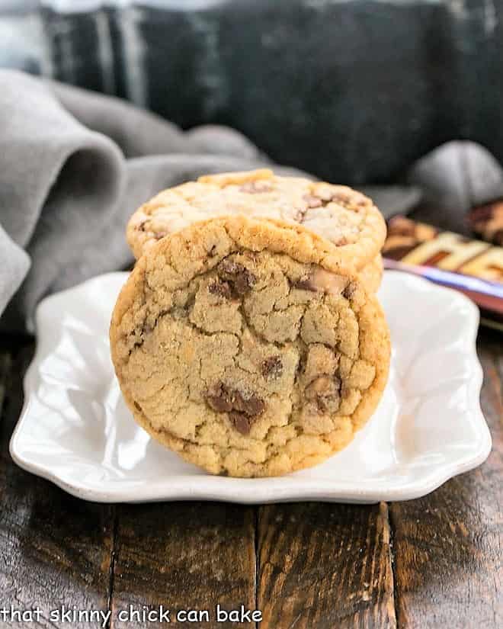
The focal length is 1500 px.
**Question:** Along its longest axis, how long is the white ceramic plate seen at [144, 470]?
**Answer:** 14.3 cm

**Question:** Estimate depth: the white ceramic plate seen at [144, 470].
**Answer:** 45.3 cm

